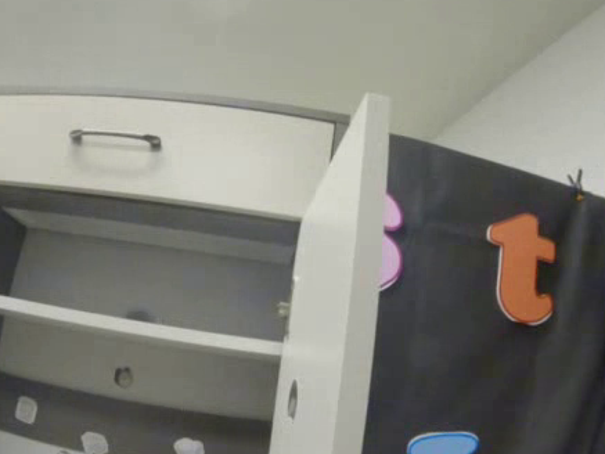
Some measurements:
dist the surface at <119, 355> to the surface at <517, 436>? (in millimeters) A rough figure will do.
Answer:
744 millimeters
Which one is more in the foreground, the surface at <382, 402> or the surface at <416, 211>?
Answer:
the surface at <382, 402>
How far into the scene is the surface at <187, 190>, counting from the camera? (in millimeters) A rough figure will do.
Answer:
464 millimeters
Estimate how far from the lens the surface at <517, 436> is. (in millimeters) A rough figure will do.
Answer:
684 millimeters
